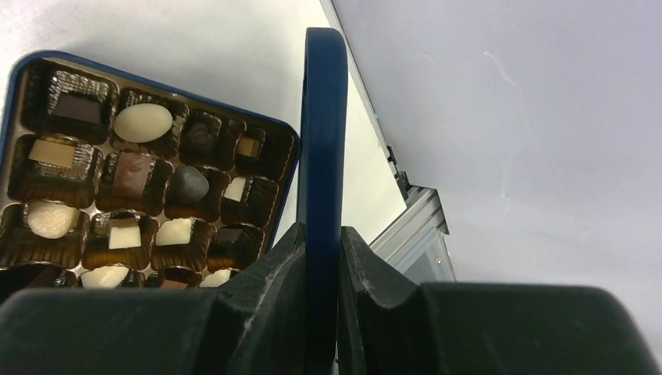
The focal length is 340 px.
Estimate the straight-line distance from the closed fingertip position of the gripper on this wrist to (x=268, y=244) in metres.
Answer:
0.159

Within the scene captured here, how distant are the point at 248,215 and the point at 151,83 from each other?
127 millimetres

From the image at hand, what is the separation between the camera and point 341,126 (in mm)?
99

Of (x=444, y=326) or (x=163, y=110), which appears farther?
(x=163, y=110)

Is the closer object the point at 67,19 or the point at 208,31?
the point at 67,19

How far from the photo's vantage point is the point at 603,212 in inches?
12.51

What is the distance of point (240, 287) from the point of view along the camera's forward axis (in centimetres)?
7.7

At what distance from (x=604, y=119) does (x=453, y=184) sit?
20.5 cm

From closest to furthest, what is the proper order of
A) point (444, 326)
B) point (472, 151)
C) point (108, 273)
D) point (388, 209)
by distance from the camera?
point (444, 326), point (108, 273), point (472, 151), point (388, 209)

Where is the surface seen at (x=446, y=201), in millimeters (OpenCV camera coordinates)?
(169, 20, 488)

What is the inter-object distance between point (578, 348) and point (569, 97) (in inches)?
12.02

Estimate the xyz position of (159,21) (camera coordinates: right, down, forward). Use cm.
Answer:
(-12.8, -12.5, 25.3)

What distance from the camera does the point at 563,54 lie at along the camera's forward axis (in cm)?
24.9

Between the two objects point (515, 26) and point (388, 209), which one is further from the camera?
point (388, 209)

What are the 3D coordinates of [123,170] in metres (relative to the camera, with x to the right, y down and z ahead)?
(-0.144, -0.012, 0.236)

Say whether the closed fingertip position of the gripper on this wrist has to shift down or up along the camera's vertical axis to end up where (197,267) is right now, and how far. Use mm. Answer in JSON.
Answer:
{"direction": "down", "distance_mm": 49}

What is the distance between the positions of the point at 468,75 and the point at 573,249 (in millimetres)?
239

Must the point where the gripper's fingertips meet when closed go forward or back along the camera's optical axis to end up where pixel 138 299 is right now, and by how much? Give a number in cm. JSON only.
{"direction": "back", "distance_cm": 11.8}

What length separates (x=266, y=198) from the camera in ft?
0.951

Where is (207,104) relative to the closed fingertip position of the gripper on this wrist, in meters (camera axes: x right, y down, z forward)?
(-0.081, -0.075, 0.084)

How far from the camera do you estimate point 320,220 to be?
0.103m

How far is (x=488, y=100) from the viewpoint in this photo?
32.9 centimetres

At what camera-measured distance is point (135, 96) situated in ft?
0.704

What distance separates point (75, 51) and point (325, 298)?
25.2 centimetres

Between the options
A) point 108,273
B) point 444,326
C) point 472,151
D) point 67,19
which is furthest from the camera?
point 472,151

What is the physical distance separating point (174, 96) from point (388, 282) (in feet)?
0.652

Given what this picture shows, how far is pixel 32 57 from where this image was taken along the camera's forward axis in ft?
0.567
